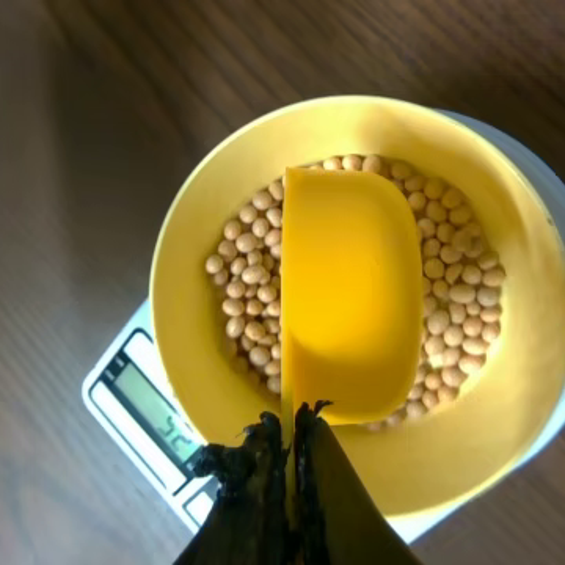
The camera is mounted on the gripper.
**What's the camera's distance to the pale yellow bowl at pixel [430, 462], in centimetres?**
about 15.4 centimetres

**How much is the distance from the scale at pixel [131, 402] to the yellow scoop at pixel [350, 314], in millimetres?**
about 170 millimetres

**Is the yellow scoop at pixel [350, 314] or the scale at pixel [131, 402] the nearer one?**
the yellow scoop

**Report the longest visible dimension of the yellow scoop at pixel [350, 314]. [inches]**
about 2.3 inches

